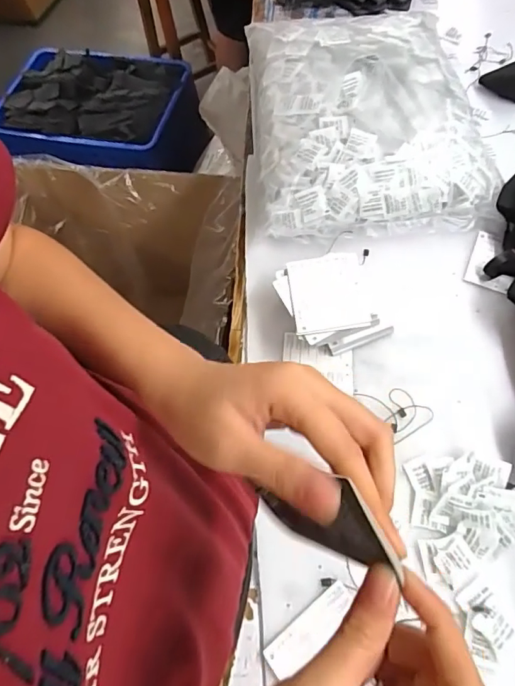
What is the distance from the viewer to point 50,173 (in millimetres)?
1007

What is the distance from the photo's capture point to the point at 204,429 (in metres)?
0.233

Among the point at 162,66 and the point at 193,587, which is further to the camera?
the point at 162,66

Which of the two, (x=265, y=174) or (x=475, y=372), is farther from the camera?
(x=265, y=174)

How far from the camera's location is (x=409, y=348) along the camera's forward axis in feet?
2.031

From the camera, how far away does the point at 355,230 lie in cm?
64.8

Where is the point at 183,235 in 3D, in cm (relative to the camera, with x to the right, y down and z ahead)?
(-15.0, -24.7, 99.7)

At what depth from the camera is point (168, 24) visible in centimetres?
160.4

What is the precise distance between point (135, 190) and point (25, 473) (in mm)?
879

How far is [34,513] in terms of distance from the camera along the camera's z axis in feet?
0.655

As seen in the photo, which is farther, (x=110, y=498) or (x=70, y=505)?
(x=110, y=498)

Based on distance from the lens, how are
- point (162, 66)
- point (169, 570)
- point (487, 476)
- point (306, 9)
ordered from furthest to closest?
1. point (162, 66)
2. point (306, 9)
3. point (487, 476)
4. point (169, 570)

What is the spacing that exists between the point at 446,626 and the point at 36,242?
0.344 m

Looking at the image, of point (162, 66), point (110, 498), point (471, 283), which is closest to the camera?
point (110, 498)

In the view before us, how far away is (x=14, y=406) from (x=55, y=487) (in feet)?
0.124

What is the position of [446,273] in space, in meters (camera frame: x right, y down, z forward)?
(0.271, -0.108, 0.640)

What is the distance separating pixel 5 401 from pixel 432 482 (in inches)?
18.57

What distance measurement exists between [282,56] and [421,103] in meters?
0.239

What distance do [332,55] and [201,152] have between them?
2.800ft

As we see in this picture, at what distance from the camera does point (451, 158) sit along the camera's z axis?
0.622 meters

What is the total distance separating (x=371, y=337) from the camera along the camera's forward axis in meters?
0.605

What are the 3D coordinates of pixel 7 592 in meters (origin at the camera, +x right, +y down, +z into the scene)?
(-0.087, 0.085, 0.189)

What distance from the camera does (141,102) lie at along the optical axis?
143.1 cm
